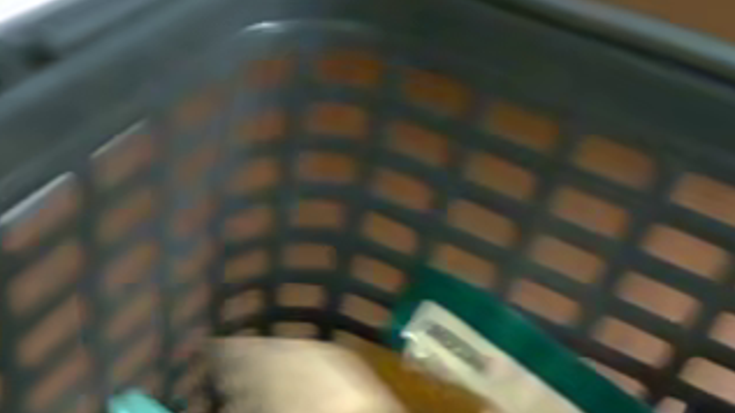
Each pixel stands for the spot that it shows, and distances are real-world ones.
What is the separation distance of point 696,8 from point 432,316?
62.2cm

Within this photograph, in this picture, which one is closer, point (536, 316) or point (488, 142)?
point (488, 142)

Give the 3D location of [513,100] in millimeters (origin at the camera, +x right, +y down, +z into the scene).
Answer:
(52, -38, 278)

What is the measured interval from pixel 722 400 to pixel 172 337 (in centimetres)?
20.8

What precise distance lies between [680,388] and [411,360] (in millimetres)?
103

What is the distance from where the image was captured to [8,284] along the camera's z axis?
180 millimetres

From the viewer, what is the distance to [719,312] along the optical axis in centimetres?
28.3

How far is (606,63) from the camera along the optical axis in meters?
0.26

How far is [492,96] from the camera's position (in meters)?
0.28

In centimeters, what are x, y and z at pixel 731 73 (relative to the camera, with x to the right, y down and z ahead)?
(11.6, -4.3, 25.1)

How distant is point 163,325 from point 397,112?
0.12 m

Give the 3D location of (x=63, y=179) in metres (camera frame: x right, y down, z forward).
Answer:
(-0.078, -0.007, 0.188)

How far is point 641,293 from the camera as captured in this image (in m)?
0.29

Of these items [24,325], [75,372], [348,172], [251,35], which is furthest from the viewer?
[348,172]

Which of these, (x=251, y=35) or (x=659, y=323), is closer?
(x=251, y=35)

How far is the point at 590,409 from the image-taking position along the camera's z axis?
0.982 feet

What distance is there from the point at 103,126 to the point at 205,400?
6.57 inches

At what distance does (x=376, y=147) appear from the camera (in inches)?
11.84

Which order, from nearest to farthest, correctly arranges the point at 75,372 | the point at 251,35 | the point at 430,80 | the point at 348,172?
the point at 75,372
the point at 251,35
the point at 430,80
the point at 348,172

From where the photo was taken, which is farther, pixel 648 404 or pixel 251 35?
pixel 648 404

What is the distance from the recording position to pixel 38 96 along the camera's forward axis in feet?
0.57

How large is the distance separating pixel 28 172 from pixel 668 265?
0.22 m

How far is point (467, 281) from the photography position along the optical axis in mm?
318
